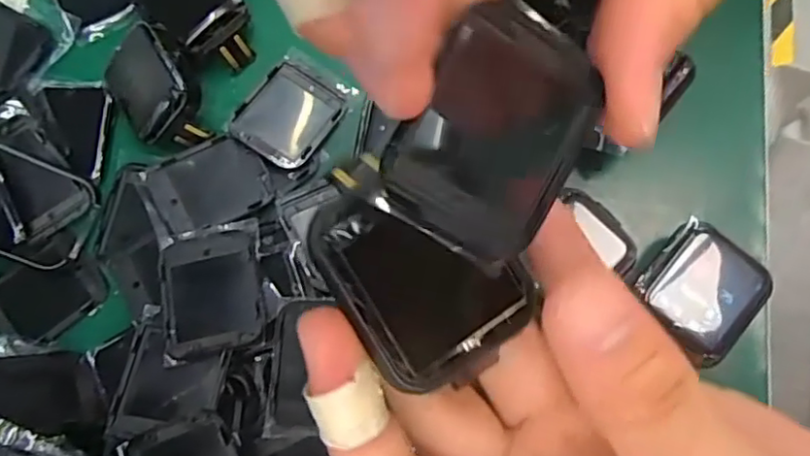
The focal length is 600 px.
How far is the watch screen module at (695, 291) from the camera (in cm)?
20.5
